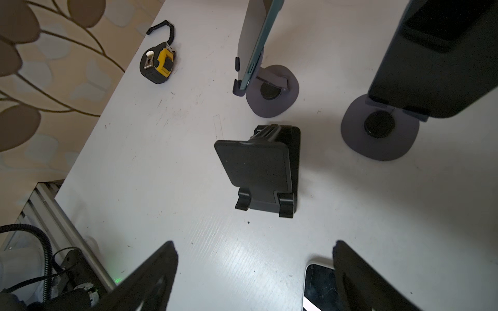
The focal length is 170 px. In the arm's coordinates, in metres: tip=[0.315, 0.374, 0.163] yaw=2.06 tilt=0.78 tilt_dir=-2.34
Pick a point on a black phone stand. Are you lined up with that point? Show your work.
Black phone stand: at (260, 162)
Where the gripper would land, going straight down: (286, 220)
Offset right in the picture ≈ -0.009 m
Offset up in the picture ≈ 0.056 m
Picture right, in the arm's axes = (cos(yaw), sin(yaw)) = (cos(2.06), sin(2.06)) = (-0.470, 0.883)
Picture up, in the arm's axes = (-sin(yaw), cos(yaw)) = (-0.883, -0.470)
Move = offset right × picture right + offset up × picture up = -0.009 × (-0.470, 0.883) + 0.056 × (-0.883, -0.470) = (-0.045, -0.034) m
New position = tip + move = (0.315, 0.374) + (-0.045, -0.034) = (0.270, 0.340) m
Length of the move = √((-0.045)² + (-0.034)²) = 0.056 m
Lined up (within 0.02 m)? 0.056 ≥ 0.02, so no
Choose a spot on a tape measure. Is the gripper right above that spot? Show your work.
Tape measure: at (158, 57)
Where the gripper would land, going straight down: (286, 220)
Offset right in the picture ≈ -0.228 m
Offset up in the picture ≈ 0.276 m
Picture right, in the arm's axes = (cos(yaw), sin(yaw)) = (cos(2.06), sin(2.06)) = (-0.470, 0.883)
Picture up, in the arm's axes = (-sin(yaw), cos(yaw)) = (-0.883, -0.470)
Move = offset right × picture right + offset up × picture up = -0.228 × (-0.470, 0.883) + 0.276 × (-0.883, -0.470) = (-0.137, -0.331) m
New position = tip + move = (0.315, 0.374) + (-0.137, -0.331) = (0.178, 0.043) m
Length of the move = √((-0.137)² + (-0.331)²) = 0.358 m
Lined up (within 0.02 m)? 0.358 ≥ 0.02, so no
